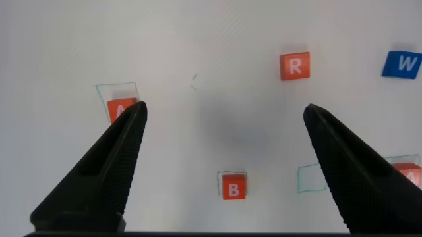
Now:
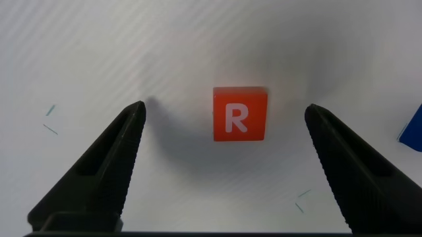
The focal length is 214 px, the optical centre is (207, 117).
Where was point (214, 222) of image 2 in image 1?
[283, 141]
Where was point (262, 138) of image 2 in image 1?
[309, 76]
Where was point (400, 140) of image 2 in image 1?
[383, 74]
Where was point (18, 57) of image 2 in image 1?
[184, 49]
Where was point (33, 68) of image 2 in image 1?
[191, 54]
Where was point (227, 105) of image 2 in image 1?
[291, 59]
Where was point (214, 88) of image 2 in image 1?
[280, 55]
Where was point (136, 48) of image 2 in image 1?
[242, 39]
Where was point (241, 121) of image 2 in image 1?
[298, 67]
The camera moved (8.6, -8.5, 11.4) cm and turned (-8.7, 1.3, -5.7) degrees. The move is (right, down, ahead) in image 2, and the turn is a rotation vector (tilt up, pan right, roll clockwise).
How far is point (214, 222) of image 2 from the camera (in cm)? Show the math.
Match in image 1: (283, 141)
Lens distortion: small
Without the rotation = (283, 141) rotated by (8.7, -1.3, 5.7) degrees = (276, 115)
Shift in y = 115 - 222 = -107 px
Pixels from centre = 115 - 117 = -2 px
Depth = (focal length * move down - pixels from centre * move ahead) / shift = (214 * (-8.5) - (-2) * 11.4) / (-107) = (-1819 - (-22.8)) / (-107) = -1796.2 / (-107) = 16.8 cm
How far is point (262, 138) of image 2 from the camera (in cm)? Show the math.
Match in image 1: (309, 76)
Lens distortion: small
Without the rotation = (309, 76) rotated by (8.7, -1.3, 5.7) degrees = (312, 52)
Shift in y = 52 - 138 = -86 px
Pixels from centre = 52 - 117 = -65 px
Depth = (focal length * move down - pixels from centre * move ahead) / shift = (214 * (-8.5) - (-65) * 11.4) / (-86) = (-1819 - (-741)) / (-86) = -1078 / (-86) = 12.5 cm
